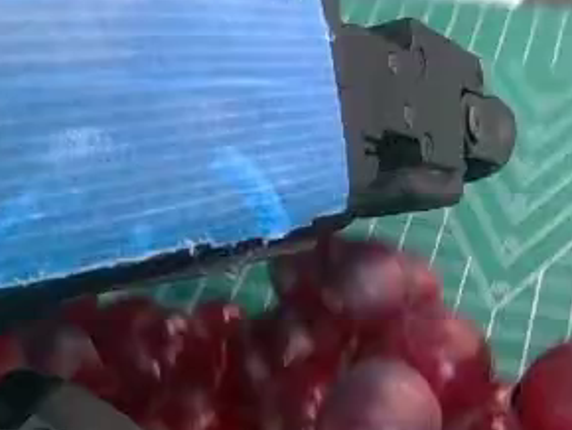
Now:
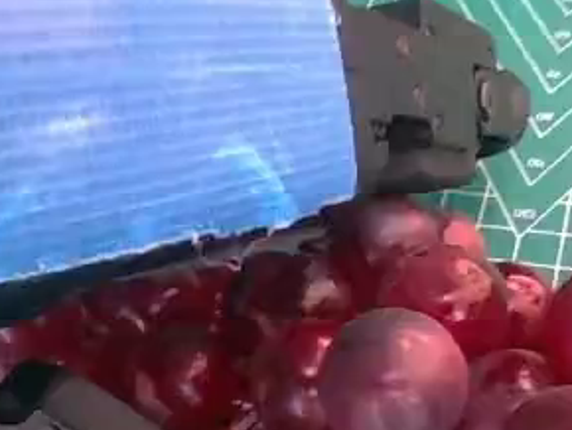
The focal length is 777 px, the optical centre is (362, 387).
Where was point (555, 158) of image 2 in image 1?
[527, 241]
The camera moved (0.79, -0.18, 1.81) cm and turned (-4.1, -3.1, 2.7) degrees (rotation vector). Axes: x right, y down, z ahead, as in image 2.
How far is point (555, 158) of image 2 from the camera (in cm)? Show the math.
Match in image 1: (527, 241)
Lens distortion: small
With the camera's turn undone = (527, 241) rotated by (4.1, 3.1, -2.7) degrees = (566, 171)
Shift in y = 171 - 158 = 13 px
Pixels from centre = 171 - 387 = -216 px
Depth = (focal length · move down - pixels from centre · move ahead) / shift = (777 · (-0.18) - (-216) · 1.81) / 13 = (-139.86 - (-390.96)) / 13 = 251.1 / 13 = 19.3 cm
